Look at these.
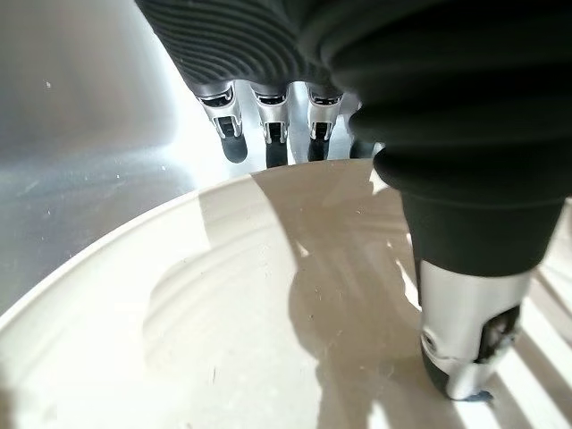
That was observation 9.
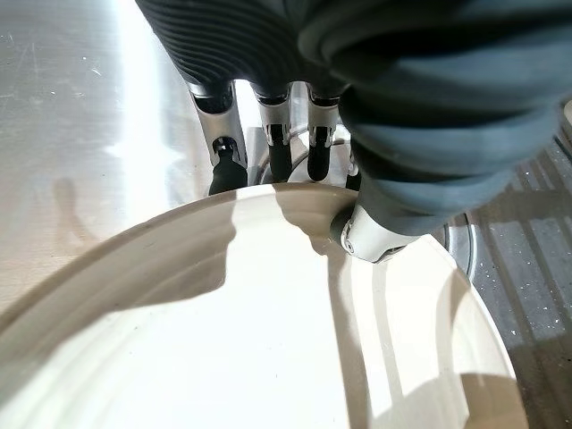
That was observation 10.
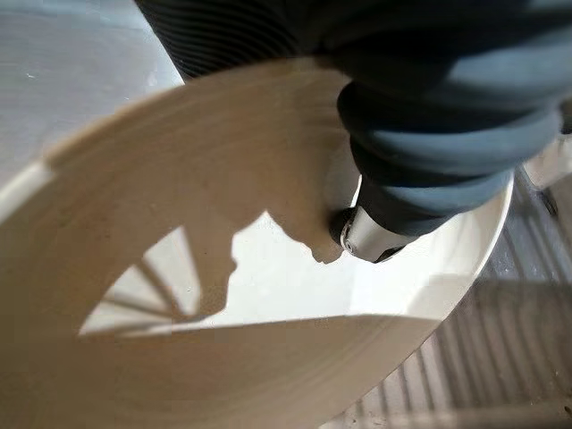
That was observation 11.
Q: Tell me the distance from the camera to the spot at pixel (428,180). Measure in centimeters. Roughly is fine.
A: 6 centimetres
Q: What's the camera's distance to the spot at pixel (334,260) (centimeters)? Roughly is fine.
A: 15 centimetres
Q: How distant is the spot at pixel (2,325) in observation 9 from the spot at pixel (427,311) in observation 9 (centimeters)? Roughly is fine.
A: 13 centimetres
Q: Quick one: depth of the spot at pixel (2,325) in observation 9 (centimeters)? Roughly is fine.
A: 9 centimetres
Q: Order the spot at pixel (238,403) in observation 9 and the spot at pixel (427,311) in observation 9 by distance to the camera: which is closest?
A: the spot at pixel (427,311) in observation 9
